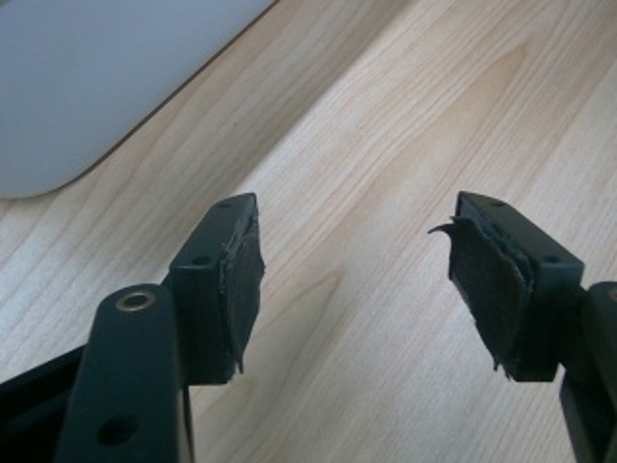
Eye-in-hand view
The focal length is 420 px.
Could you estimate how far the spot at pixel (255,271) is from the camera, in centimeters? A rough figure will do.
11
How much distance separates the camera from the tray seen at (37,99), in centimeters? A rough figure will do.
12
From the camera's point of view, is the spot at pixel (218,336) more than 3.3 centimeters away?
Yes.
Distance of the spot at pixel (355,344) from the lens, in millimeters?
148
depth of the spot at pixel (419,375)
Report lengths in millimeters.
147
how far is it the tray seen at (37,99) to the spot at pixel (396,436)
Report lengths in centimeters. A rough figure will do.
15
